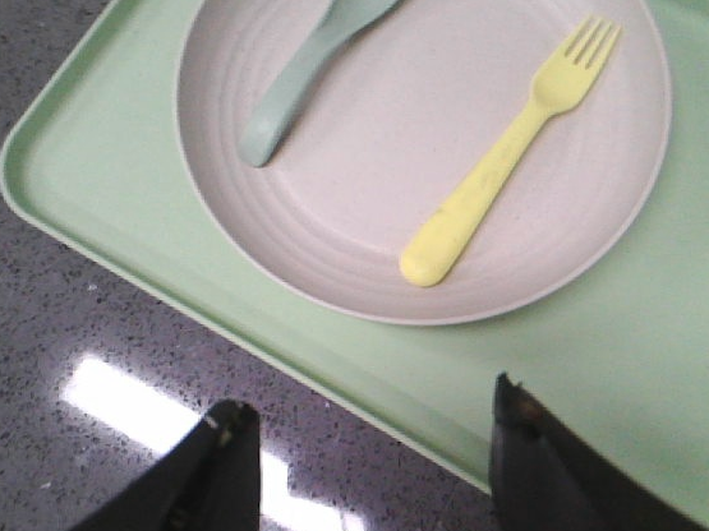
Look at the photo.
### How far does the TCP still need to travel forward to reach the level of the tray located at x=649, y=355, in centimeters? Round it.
15 cm

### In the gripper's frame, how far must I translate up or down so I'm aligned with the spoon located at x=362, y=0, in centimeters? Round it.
Up: 9 cm

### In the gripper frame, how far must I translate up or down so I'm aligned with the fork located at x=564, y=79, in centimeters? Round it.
Up: 5 cm

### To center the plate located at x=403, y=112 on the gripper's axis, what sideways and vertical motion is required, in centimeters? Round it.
Right: 2 cm; up: 3 cm

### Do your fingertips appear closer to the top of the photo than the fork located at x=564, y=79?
No

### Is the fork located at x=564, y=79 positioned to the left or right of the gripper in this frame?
Right

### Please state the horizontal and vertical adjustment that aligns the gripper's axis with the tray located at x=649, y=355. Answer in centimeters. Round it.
Right: 12 cm; down: 6 cm

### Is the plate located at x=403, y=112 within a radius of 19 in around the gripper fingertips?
Yes

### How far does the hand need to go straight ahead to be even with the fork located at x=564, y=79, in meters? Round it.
0.22 m

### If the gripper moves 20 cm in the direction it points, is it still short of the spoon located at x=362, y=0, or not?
Yes

